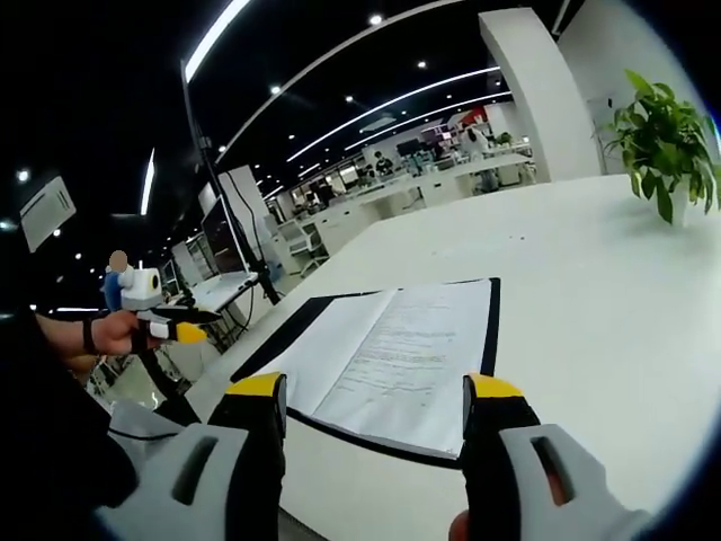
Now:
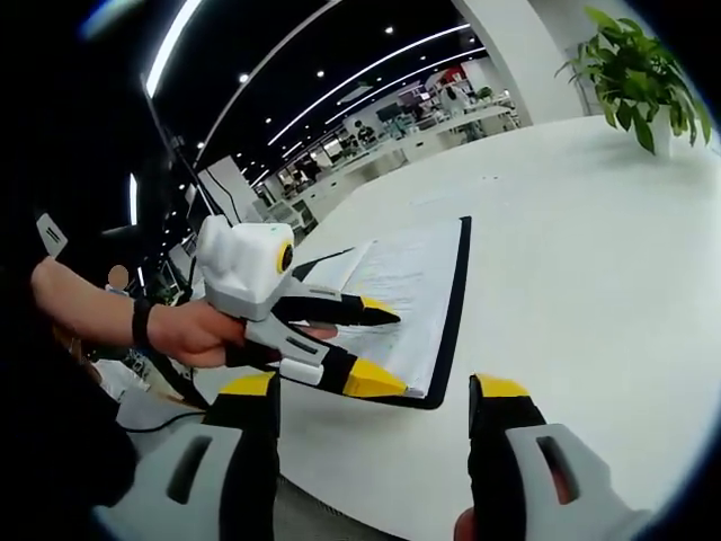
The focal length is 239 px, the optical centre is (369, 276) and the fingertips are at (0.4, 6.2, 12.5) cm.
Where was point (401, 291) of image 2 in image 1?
[432, 349]
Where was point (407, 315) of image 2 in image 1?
[439, 374]
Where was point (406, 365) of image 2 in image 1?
[440, 425]
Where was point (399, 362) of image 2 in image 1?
[433, 421]
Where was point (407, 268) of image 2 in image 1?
[436, 326]
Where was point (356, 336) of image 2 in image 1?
[386, 389]
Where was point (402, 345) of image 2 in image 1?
[436, 404]
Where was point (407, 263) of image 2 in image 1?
[436, 320]
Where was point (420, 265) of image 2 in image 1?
[451, 325]
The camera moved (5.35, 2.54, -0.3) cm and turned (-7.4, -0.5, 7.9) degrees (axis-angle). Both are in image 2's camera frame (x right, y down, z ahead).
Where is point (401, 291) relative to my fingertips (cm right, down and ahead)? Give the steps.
In image 1: (432, 349)
Lens distortion: too large to triangulate
Depth by eye ≈ 30.4 cm
Right of the camera = (x − centre x) × depth ÷ focal length = (401 − 369) × 30.4 ÷ 239 = 4.1 cm
Down from the camera = (y − centre y) × depth ÷ focal length = (291 − 276) × 30.4 ÷ 239 = 1.9 cm
From the fingertips = (right, down, depth) − fingertips = (4.1, 1.9, 30.4) − (0.4, 6.2, 12.5) = (3.7, -4.3, 17.9) cm
Between the fingers? no
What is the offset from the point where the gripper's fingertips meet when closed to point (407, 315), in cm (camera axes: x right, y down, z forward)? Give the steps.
In image 1: (439, 374)
Lens distortion: too large to triangulate
Depth by eye ≈ 26.3 cm
Right of the camera = (x − centre x) × depth ÷ focal length = (407 − 369) × 26.3 ÷ 239 = 4.2 cm
Down from the camera = (y − centre y) × depth ÷ focal length = (315 − 276) × 26.3 ÷ 239 = 4.3 cm
From the fingertips = (right, down, depth) − fingertips = (4.2, 4.3, 26.3) − (0.4, 6.2, 12.5) = (3.8, -1.9, 13.8) cm
Between the fingers? no
